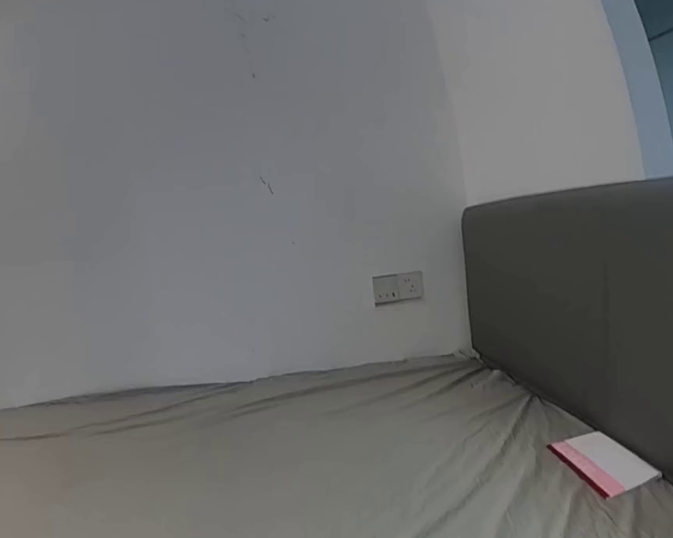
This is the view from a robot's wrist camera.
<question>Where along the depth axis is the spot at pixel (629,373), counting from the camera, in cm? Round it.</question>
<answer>about 74 centimeters</answer>
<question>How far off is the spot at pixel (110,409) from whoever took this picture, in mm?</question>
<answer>about 1240 millimeters</answer>
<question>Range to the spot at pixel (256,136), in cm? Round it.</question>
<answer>about 142 centimeters</answer>
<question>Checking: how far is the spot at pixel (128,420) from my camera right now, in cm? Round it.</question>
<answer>about 114 centimeters</answer>
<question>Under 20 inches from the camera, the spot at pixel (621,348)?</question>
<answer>no</answer>
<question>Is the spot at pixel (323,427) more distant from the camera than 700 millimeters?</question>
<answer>yes</answer>
